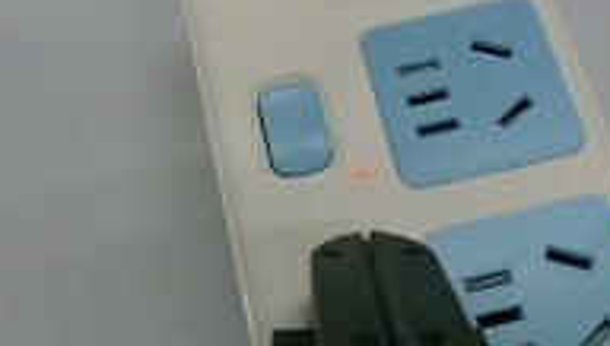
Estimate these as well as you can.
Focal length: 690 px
1. I'd like to know which is nearer the camera: the spot at x=487, y=58 or the spot at x=427, y=271.
the spot at x=427, y=271
2. I'd like to know which is nearer the camera: the spot at x=90, y=303 or the white power strip at x=433, y=182.
the white power strip at x=433, y=182
3. I'd like to know which is nearer the camera: the spot at x=115, y=42 or the spot at x=189, y=322.
the spot at x=189, y=322
4. I'd like to know which is nearer the camera: the spot at x=68, y=90 or the spot at x=287, y=217.
the spot at x=287, y=217
5. Distance between the white power strip at x=433, y=182 and the spot at x=68, y=90 please
about 9.4 centimetres
